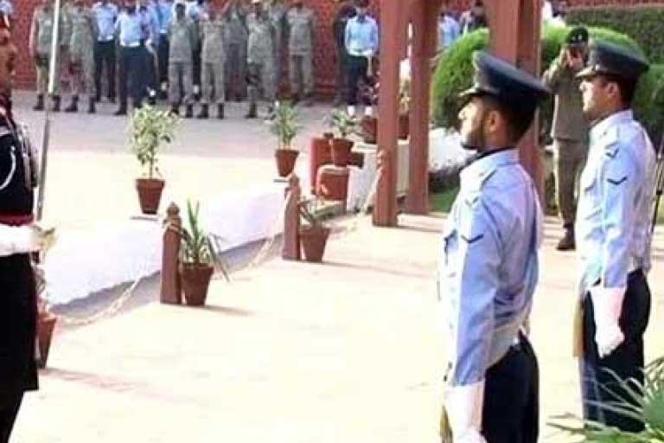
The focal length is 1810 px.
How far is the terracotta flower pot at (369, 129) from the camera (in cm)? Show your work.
Edges: (369, 115), (368, 143)
True size ≈ 26.7 cm
Apparent size = √((369 - 368)² + (143 - 115)²) = 28 px
Depth = focal length · true size / apparent size = 1810 · 26.7 / 28 = 1726.0 cm
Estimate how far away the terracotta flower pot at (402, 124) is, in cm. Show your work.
Edges: (404, 112), (404, 139)
True size ≈ 26.2 cm
Apparent size = 139 - 112 = 27 px
Depth = focal length · true size / apparent size = 1810 · 26.2 / 27 = 1756.4 cm
